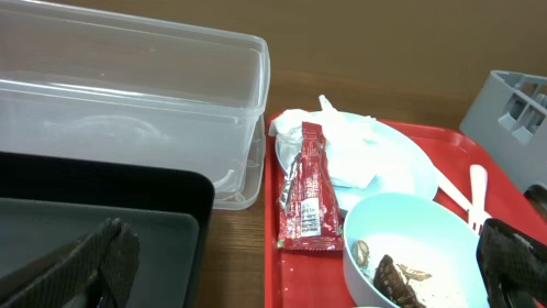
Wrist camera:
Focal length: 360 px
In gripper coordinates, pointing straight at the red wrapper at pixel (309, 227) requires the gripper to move down.
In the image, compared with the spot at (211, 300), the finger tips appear higher.
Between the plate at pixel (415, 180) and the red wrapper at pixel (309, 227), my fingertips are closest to the red wrapper.
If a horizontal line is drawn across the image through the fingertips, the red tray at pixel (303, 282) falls below it.
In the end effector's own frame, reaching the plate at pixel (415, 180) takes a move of 0.123 metres to the right, 0.178 metres down and 0.260 metres forward.
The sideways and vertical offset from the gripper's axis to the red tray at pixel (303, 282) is 0.003 metres to the left and 0.168 metres down.
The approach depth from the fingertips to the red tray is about 0.119 metres.
